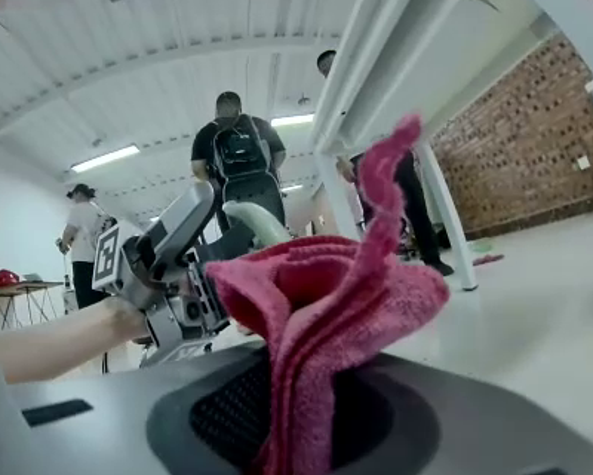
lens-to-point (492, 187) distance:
1.87 m.
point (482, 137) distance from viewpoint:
1.81 m.
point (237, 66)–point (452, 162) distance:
2.94 m.
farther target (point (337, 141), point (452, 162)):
Point (452, 162).
